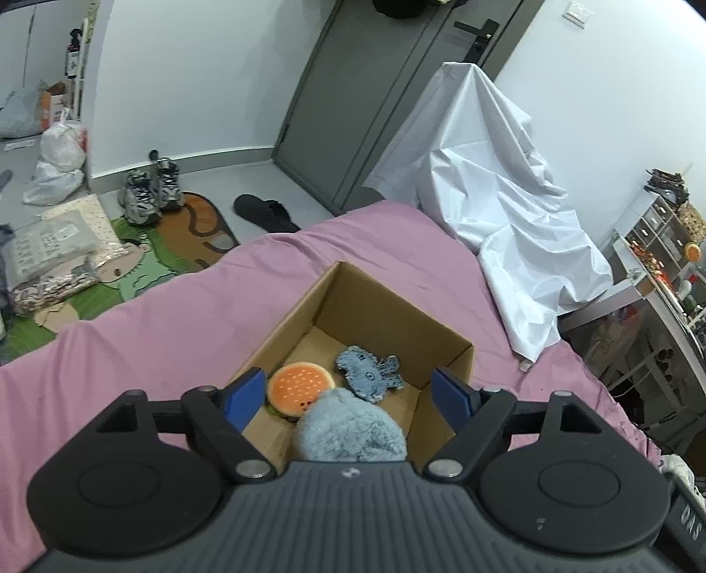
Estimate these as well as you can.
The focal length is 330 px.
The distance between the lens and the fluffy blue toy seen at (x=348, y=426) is 0.212 m.
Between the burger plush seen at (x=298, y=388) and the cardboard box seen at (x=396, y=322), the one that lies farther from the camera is the cardboard box.
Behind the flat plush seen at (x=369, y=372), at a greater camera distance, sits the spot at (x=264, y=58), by 0.714 m.
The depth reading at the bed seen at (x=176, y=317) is 0.281 m.
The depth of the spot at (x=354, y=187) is 1.292 m.
